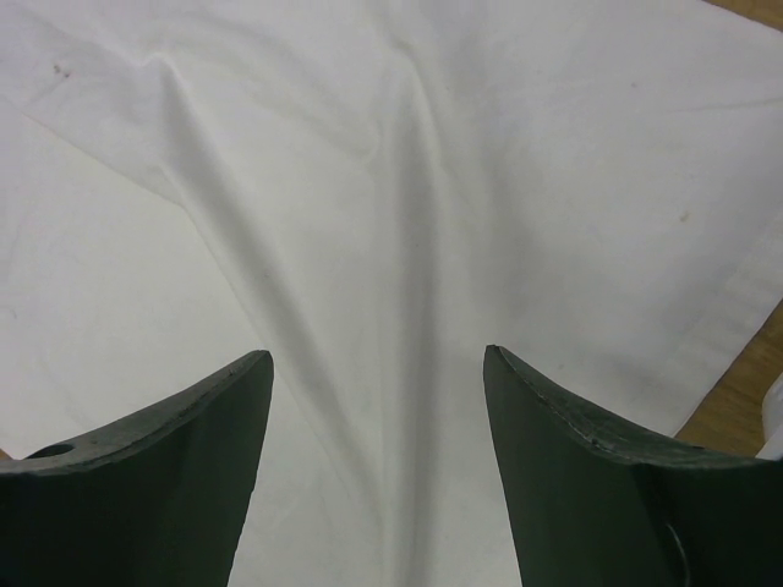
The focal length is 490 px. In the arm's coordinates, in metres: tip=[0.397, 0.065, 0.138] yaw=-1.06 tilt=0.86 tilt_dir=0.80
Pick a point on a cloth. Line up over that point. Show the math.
Cloth: at (368, 190)
Spot straight below the gripper: (449, 321)
Gap right in the image ≈ -0.040 m
Gap up in the image ≈ 0.069 m
Image right, in the arm's axes = (cos(yaw), sin(yaw)) = (cos(-1.06), sin(-1.06)) = (0.489, -0.872)
Image up, in the arm's axes = (-sin(yaw), cos(yaw)) = (0.872, 0.489)
Move = gap right × image right + gap up × image up = -0.040 × (0.489, -0.872) + 0.069 × (0.872, 0.489) = (0.041, 0.069) m
New position = tip + move = (0.397, 0.065) + (0.041, 0.069) = (0.438, 0.134) m
Length of the move = √(0.041² + 0.069²) = 0.080 m
Lined up to begin with (within 0.02 m)? 0.080 ≥ 0.02, so no
